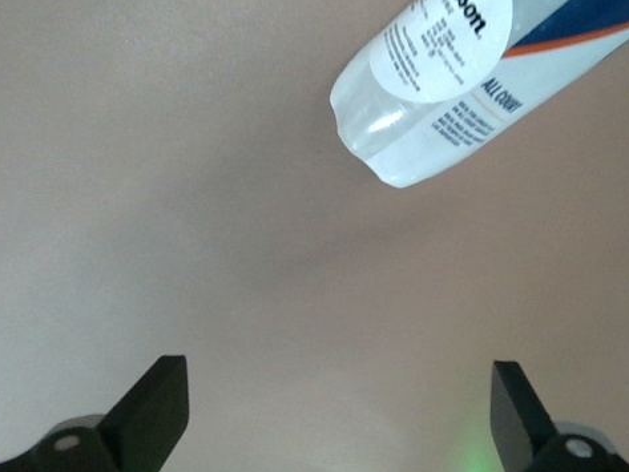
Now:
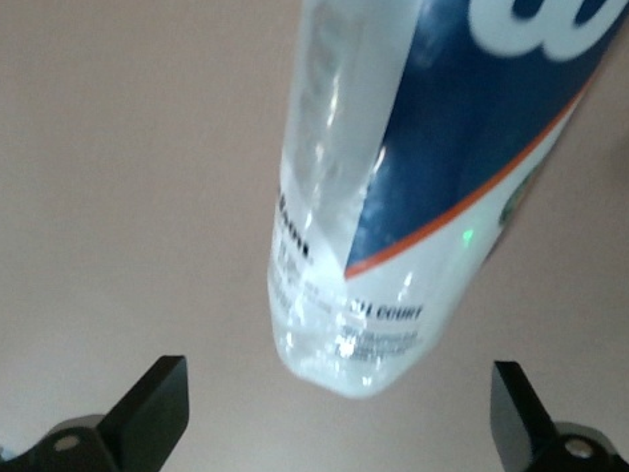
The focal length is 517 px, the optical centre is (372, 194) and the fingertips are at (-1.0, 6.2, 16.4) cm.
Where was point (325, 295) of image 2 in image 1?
[467, 68]
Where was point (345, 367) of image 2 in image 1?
[416, 147]
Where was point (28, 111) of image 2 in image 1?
out of view
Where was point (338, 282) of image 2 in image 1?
[491, 58]
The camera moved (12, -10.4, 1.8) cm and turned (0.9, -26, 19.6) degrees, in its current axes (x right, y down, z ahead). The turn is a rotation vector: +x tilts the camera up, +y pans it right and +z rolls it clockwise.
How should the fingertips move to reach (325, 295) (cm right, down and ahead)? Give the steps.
Match in image 1: (467, 68)
Lens distortion: small
Without the rotation = (467, 68) rotated by (-0.9, 26, -19.6) degrees = (684, -21)
Disparity in x = 684 − 325 = 359 px
Pixels from centre = 684 − 372 = 312 px
Depth = (focal length × move right − pixels from centre × move ahead) / disparity = (517 × 12 − 312 × 1.8) / 359 = (6204 − 561.6) / 359 = 5642.4 / 359 = 15.7 cm
Right of the camera = (x − centre x) × depth / focal length = (325 − 372) × 15.7 / 517 = -1.4 cm
Down from the camera = (y − centre y) × depth / focal length = (295 − 194) × 15.7 / 517 = 3.1 cm
Offset = (right, down, depth) − fingertips = (-1.4, 3.1, 15.7) − (-1.0, 6.2, 16.4) = (-0.4, -3.1, -0.7) cm
Between the fingers? no
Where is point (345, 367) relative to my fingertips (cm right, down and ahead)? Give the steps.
Match in image 1: (416, 147)
Lens distortion: small
Without the rotation = (416, 147) rotated by (-0.9, 26, -19.6) degrees = (654, 91)
Disparity in x = 654 − 345 = 309 px
Pixels from centre = 654 − 372 = 282 px
Depth = (focal length × move right − pixels from centre × move ahead) / disparity = (517 × 12 − 282 × 1.8) / 309 = (6204 − 507.6) / 309 = 5696.4 / 309 = 18.4 cm
Right of the camera = (x − centre x) × depth / focal length = (345 − 372) × 18.4 / 517 = -1.0 cm
Down from the camera = (y − centre y) × depth / focal length = (367 − 194) × 18.4 / 517 = 6.2 cm
Offset = (right, down, depth) − fingertips = (-1.0, 6.2, 18.4) − (-1.0, 6.2, 16.4) = (0.0, 0.0, 2.0) cm
Between the fingers? no
